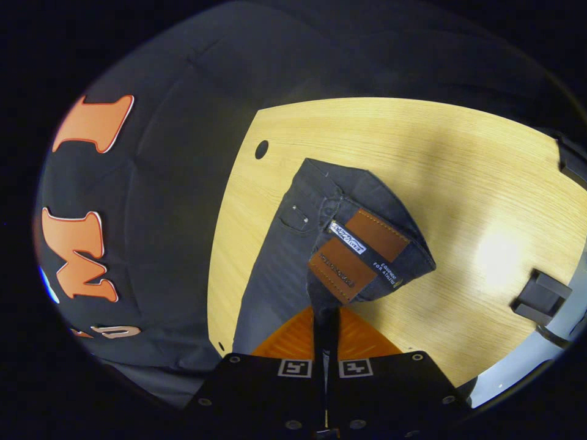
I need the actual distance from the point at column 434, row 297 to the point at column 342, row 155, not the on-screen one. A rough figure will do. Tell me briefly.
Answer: roughly 10 inches
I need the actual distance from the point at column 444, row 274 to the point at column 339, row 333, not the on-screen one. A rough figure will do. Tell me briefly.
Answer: roughly 6 inches
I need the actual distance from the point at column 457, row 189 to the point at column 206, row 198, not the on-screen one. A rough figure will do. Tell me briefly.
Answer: roughly 23 inches
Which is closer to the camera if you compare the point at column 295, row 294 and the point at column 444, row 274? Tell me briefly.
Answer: The point at column 444, row 274 is nearer the lens.
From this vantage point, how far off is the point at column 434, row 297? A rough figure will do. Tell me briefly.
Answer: 6 inches from the camera.
